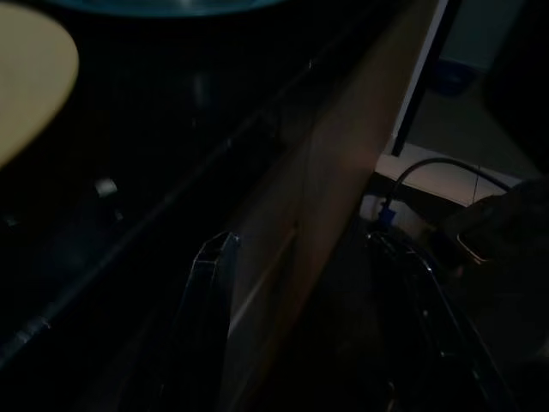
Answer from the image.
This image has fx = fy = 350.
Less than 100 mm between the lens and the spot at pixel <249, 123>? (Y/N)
N
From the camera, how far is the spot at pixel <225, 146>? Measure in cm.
14.2 cm
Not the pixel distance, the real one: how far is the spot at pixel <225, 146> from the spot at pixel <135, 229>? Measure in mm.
51 mm
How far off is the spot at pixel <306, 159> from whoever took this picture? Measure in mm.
328 mm
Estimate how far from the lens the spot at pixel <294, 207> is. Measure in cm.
35.2 cm
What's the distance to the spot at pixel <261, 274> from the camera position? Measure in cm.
34.6 cm
